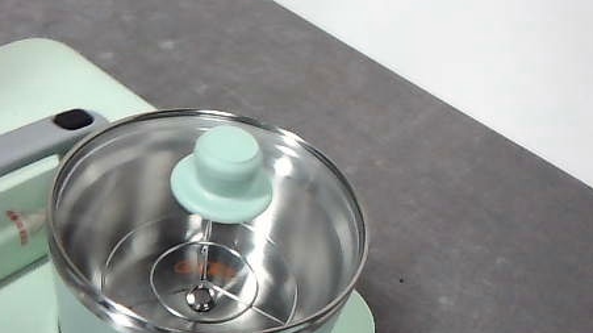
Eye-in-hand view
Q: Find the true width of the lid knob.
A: 1.7 inches
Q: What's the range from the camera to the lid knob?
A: Approximately 10.7 inches.
